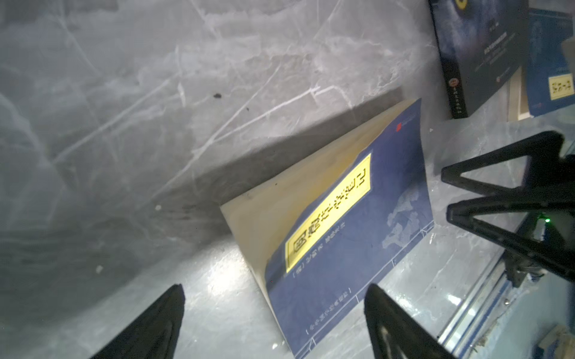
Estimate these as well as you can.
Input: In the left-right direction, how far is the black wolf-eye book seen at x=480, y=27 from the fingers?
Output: Right by 20.9 centimeters
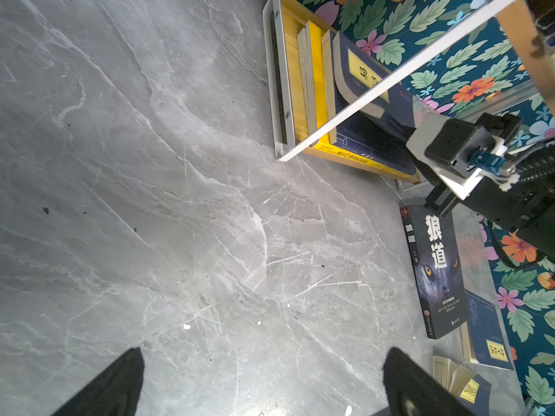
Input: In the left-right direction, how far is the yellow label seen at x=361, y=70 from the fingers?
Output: Right by 12.1 centimeters
